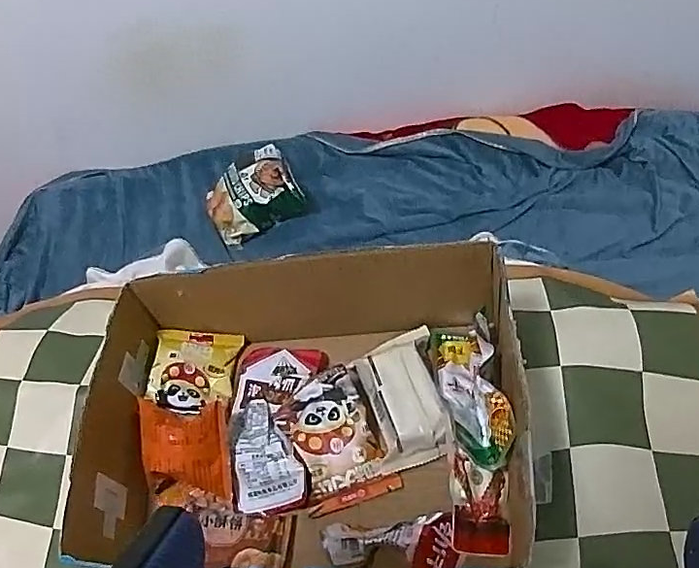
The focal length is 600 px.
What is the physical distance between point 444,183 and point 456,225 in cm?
11.1

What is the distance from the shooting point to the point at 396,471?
46.1 centimetres

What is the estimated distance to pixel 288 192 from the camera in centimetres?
102.1

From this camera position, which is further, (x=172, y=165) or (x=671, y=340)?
(x=172, y=165)

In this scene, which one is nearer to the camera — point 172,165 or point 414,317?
point 414,317

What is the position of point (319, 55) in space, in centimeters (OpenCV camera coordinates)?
(-6.6, -43.4, 108.7)

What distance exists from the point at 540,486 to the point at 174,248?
0.611 meters

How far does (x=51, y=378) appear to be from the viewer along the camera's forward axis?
579 mm

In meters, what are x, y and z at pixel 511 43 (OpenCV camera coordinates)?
(0.286, -0.456, 1.029)

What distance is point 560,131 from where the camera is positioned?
1049 mm

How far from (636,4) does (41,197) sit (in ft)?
4.225

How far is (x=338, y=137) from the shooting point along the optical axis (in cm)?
117.6

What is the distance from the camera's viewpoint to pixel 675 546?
1.254ft

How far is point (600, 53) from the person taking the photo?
101.1cm

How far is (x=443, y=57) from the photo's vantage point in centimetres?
106.8

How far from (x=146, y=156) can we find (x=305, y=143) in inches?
14.58

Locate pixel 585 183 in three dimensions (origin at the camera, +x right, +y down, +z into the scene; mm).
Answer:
(410, -185, 990)

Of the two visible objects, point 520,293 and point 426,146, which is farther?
point 426,146

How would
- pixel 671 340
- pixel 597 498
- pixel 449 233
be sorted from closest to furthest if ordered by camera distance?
pixel 597 498, pixel 671 340, pixel 449 233

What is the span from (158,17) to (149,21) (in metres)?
0.021

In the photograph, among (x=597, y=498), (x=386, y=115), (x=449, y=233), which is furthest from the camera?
(x=386, y=115)

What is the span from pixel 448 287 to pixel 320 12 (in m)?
0.744

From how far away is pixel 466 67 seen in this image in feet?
3.521
